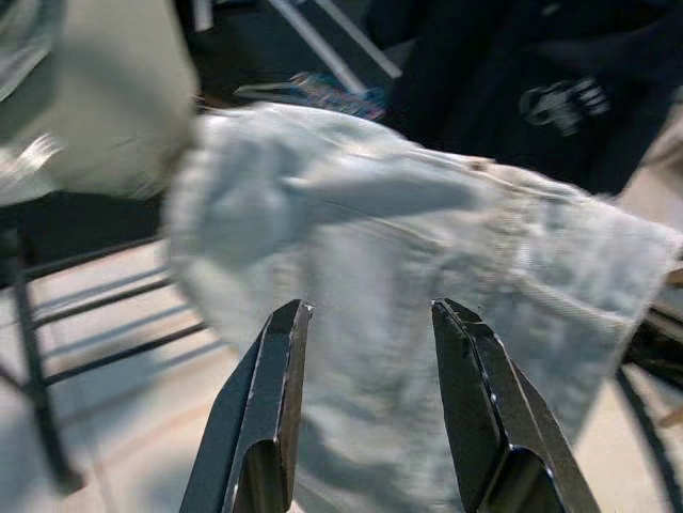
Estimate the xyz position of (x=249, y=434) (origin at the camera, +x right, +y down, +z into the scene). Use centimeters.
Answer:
(-1.5, 2.8, 6.7)

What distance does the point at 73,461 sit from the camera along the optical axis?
74.5cm

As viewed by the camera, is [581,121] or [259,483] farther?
[581,121]

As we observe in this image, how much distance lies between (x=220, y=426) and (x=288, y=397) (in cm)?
1.2

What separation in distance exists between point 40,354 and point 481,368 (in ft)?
2.784

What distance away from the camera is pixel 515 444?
0.216 feet

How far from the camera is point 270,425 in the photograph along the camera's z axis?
0.068 m

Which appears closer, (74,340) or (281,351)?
(281,351)

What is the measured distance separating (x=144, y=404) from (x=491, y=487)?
0.869 meters

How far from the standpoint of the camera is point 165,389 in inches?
32.43

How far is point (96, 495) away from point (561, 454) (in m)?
0.889

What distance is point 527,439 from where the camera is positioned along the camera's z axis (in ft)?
0.219

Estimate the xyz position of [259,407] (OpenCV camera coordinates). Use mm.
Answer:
(-14, 25, 71)

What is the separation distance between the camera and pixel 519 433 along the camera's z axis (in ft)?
0.222

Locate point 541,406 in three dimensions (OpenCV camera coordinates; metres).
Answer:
(0.034, 0.026, 0.073)

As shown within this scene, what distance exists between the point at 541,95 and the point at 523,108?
1.12 inches

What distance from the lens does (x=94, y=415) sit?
0.781 m

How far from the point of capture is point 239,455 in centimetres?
6.4

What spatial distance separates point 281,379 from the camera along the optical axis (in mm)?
77

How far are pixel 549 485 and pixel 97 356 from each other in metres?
0.903
